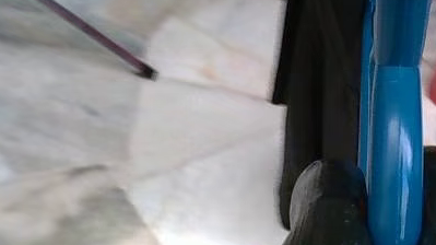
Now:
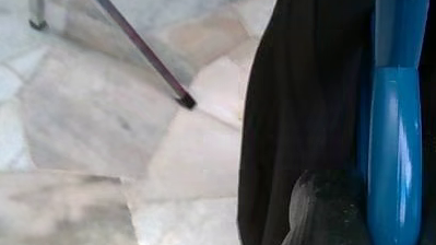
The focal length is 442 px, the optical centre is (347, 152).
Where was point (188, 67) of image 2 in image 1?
[137, 37]
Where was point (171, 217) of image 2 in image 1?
[166, 187]
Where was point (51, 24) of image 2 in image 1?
out of view
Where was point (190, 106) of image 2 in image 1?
[151, 76]
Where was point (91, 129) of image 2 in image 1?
[59, 124]
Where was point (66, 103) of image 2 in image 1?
[24, 105]
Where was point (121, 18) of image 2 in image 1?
[50, 0]
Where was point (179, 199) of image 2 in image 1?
[169, 168]
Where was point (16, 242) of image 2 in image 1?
out of view
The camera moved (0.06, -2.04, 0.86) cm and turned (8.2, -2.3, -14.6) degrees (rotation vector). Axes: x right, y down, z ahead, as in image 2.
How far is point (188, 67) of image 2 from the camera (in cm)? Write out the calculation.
Match in image 1: (137, 37)
Lens distortion: small
Corrected for the turn = (137, 37) rotated by (-8.2, 2.3, 14.6) degrees = (191, 59)
Parallax in y = 59 - 67 = -8 px, too small to triangulate
Depth by eye: about 93.7 cm
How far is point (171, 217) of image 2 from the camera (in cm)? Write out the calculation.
Match in image 1: (166, 187)
Lens distortion: small
Corrected for the turn = (166, 187) rotated by (-8.2, 2.3, 14.6) degrees = (173, 205)
Parallax in y = 205 - 217 = -12 px
Pixels from centre = 205 - 152 = 53 px
Depth = (focal length * move down - pixels from centre * move ahead) / parallax = (442 * (-2.04) - 53 * 0.86) / (-12) = (-901.68 - 45.58) / (-12) = -947.26 / (-12) = 78.9 cm
